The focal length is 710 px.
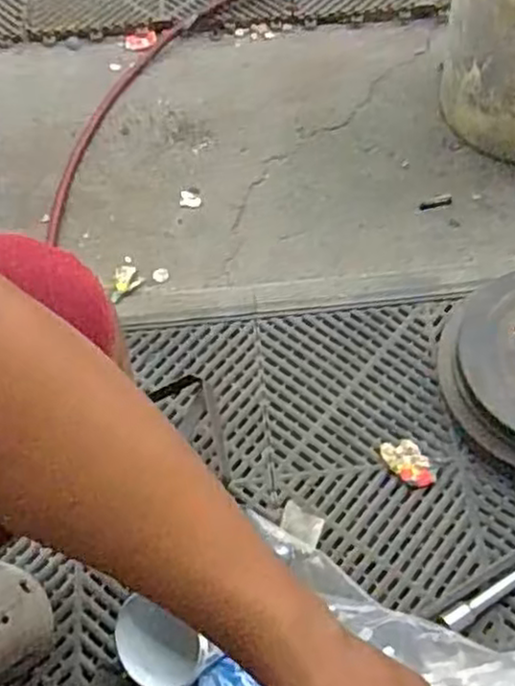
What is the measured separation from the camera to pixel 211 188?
0.965 meters

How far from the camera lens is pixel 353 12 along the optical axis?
3.665ft

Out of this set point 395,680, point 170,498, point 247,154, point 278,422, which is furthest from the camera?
point 247,154

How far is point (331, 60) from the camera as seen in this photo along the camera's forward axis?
1.092 meters

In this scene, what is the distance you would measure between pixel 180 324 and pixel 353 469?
0.863 ft

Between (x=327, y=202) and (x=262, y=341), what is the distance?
23.9 centimetres

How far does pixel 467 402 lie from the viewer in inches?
27.47

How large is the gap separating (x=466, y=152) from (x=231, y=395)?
47.7 centimetres

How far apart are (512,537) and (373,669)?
1.274 feet

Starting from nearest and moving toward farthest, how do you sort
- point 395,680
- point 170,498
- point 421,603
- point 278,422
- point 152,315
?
point 170,498
point 395,680
point 421,603
point 278,422
point 152,315

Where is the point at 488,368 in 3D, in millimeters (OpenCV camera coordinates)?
(232, 27, 702)

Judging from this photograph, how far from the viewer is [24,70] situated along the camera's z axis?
111.0 cm

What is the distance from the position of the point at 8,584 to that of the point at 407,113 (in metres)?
0.780

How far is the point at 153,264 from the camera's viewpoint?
903 millimetres

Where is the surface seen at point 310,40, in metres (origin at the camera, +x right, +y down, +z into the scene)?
(0.083, -0.454, 1.114)

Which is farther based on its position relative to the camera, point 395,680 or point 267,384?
point 267,384

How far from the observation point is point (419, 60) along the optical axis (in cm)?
105.9

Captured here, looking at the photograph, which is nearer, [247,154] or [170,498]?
[170,498]

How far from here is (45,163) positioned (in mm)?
1009

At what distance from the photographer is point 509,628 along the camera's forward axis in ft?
2.094

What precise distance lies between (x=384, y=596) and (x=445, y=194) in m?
0.524

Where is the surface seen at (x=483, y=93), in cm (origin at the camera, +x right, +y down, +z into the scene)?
(28.3, -30.7, 89.6)

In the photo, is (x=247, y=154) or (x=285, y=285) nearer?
(x=285, y=285)
